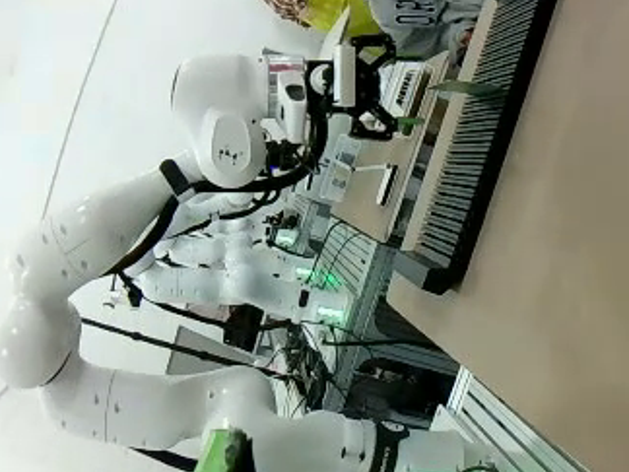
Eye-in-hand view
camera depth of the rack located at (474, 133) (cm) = 94.1
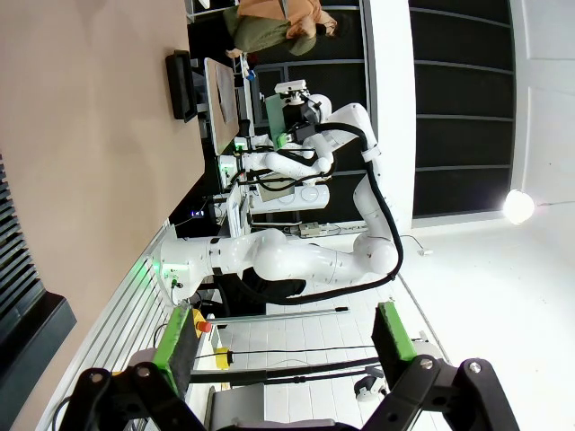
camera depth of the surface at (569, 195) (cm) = 352.3
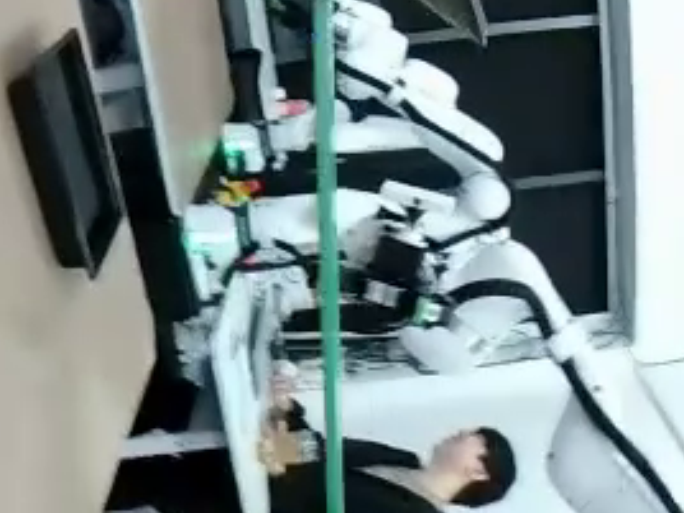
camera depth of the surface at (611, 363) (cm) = 506.4
